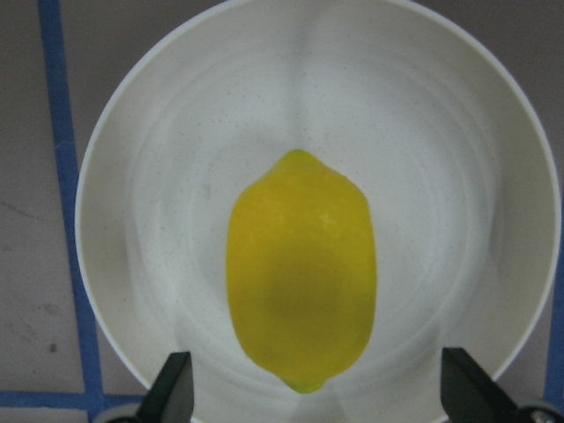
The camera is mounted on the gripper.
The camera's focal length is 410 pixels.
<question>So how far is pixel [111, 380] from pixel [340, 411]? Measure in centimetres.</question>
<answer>12.0 cm.</answer>
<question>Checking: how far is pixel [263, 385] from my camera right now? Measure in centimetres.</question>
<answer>20.3 cm.</answer>
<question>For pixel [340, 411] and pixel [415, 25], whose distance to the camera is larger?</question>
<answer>Pixel [340, 411].</answer>
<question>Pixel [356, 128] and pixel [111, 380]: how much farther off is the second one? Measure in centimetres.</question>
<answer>3.3 cm.</answer>
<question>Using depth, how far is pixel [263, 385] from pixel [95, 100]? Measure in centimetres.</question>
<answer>15.8 cm.</answer>
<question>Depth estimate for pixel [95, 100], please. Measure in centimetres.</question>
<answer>18.8 cm.</answer>
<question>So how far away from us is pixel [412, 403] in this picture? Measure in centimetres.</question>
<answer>19.0 cm.</answer>
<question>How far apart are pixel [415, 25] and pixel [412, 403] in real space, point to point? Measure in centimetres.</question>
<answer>16.4 cm.</answer>
